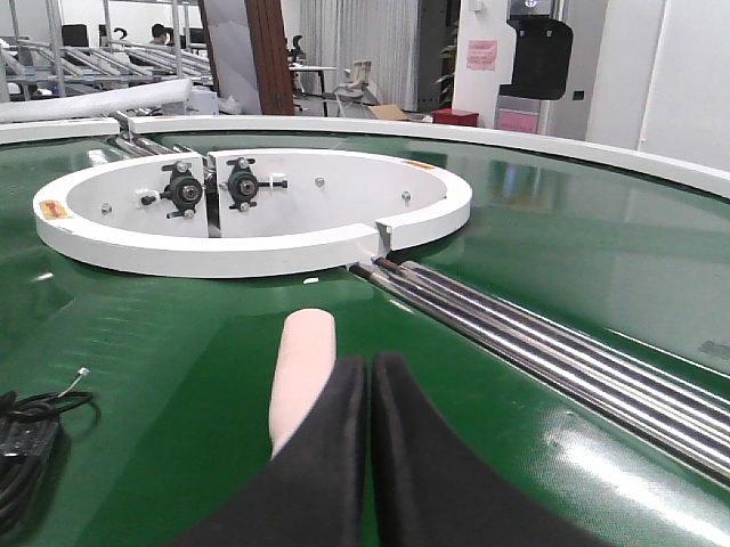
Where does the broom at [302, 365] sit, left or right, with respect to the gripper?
Hmm, left.

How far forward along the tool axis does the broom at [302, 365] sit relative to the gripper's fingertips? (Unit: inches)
About 8.2 inches along the axis.

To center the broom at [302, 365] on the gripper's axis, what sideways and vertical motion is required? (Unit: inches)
It's 1.5 inches left and 4.9 inches down.

